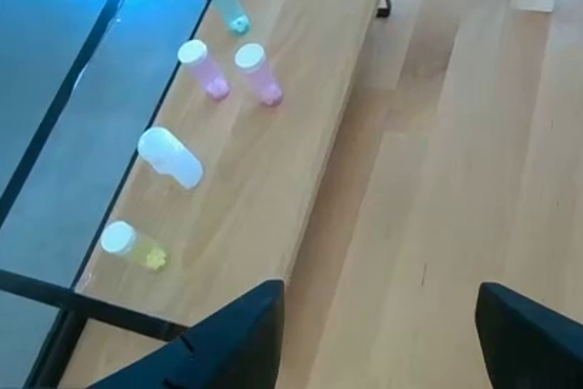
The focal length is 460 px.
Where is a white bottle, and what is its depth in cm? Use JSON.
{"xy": [166, 153], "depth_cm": 39.8}
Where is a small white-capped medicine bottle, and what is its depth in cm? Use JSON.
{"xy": [252, 63], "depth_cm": 39.8}
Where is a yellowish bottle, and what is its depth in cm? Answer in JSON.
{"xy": [127, 243], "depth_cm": 36.7}
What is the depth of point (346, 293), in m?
0.423
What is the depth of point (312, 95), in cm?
45.3
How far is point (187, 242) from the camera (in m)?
0.422
